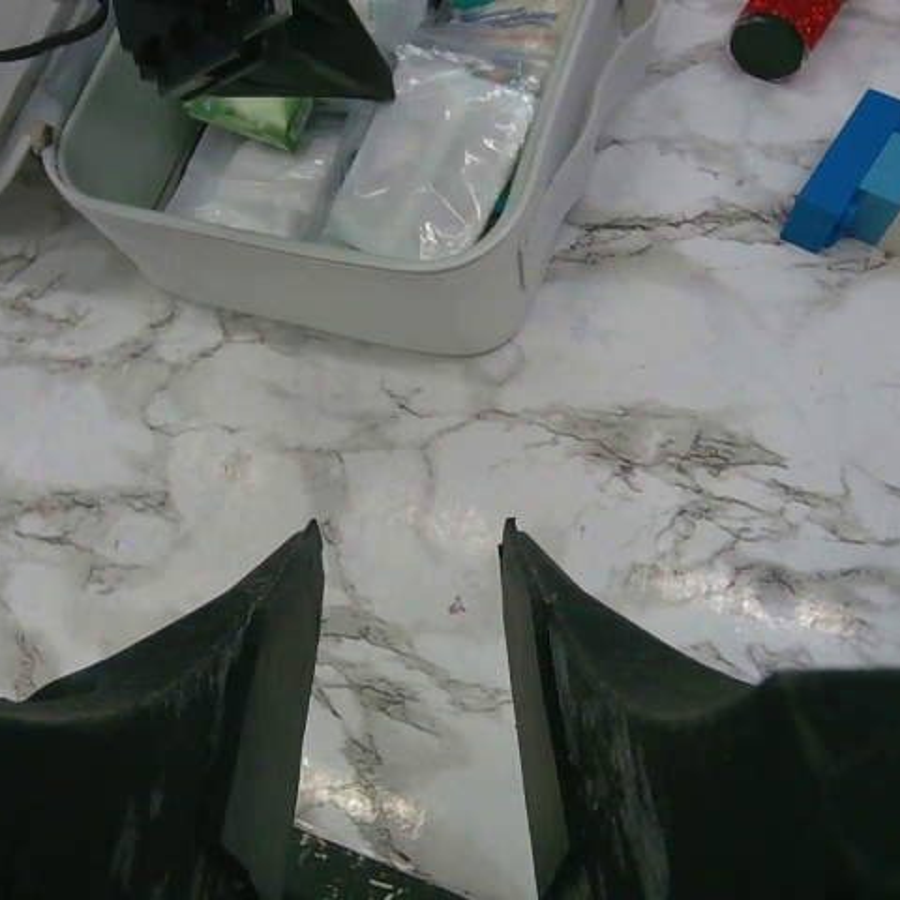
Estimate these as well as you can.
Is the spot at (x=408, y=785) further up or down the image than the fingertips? The spot at (x=408, y=785) is further down in the image.
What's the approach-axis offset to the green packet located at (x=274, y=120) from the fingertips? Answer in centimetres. Roughly 28 centimetres.
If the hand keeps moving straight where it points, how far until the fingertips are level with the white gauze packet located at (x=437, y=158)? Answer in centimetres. 23 centimetres in the pointing direction.
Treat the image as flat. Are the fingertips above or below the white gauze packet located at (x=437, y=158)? In the image, the fingertips are below the white gauze packet located at (x=437, y=158).
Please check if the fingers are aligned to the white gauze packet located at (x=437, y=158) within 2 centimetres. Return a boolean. False
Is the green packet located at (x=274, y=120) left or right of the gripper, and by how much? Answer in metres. Estimate: 0.07 metres left.
